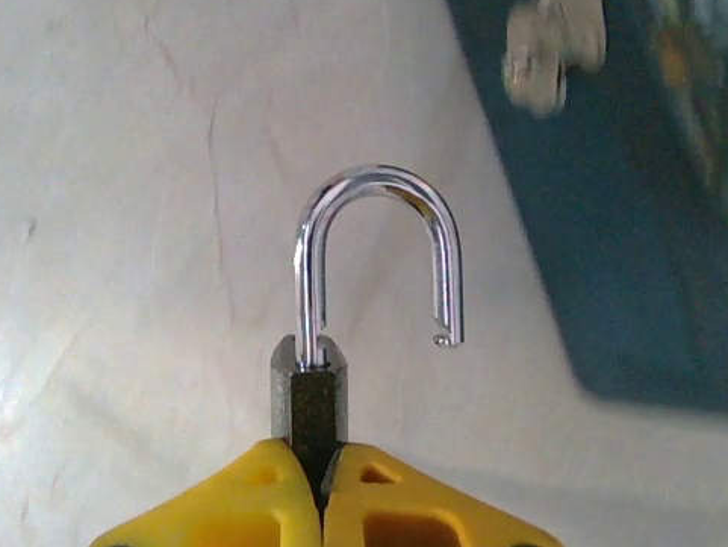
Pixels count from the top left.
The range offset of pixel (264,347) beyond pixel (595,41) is 5.1cm.
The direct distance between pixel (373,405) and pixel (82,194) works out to 10.0cm.
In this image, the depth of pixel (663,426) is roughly 16.7cm.
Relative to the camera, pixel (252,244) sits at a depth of 16.3cm.
